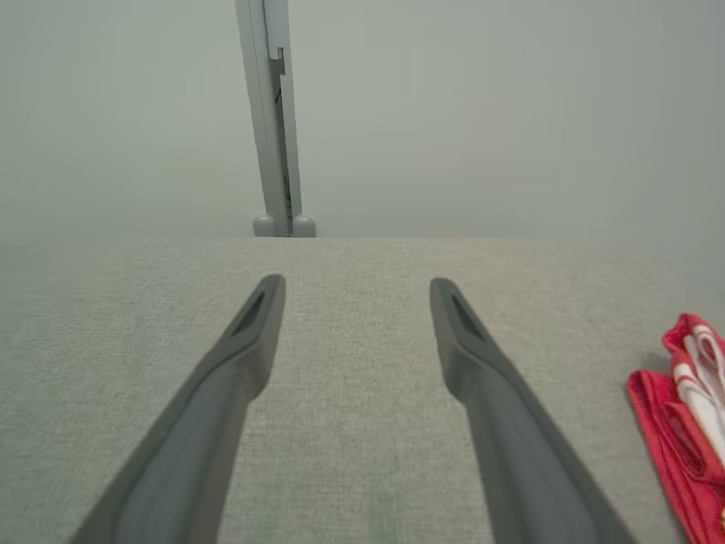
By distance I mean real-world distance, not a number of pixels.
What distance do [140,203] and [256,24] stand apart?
1.169ft

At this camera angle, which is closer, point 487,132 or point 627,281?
point 627,281

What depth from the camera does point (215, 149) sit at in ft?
1.935

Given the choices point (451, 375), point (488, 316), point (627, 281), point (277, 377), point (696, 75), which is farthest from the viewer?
point (696, 75)

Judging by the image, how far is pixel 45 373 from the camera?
0.701 feet

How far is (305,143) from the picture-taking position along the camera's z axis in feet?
1.931

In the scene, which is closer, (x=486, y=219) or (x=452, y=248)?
(x=452, y=248)

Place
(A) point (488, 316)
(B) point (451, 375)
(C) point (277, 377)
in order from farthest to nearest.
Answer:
(A) point (488, 316)
(C) point (277, 377)
(B) point (451, 375)

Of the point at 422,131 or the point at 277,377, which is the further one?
the point at 422,131

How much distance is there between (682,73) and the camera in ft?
1.685

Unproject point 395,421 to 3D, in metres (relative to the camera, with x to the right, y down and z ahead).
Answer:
(0.017, 0.079, 0.196)

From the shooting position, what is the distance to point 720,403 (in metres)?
0.184

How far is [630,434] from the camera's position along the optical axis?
19.7 cm

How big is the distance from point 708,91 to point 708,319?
45.6 cm

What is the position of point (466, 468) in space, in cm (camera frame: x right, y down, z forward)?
(5.0, 9.4, 17.7)

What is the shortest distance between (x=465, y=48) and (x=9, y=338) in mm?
587

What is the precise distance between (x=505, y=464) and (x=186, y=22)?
0.630 m

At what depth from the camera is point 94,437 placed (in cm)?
18.3

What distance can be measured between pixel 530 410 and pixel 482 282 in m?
0.249

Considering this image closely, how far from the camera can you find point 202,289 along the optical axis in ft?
0.935

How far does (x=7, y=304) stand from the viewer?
0.266m

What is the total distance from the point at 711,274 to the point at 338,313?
0.827 m

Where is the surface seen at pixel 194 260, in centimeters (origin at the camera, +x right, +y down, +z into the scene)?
(-14.9, -1.1, 32.7)
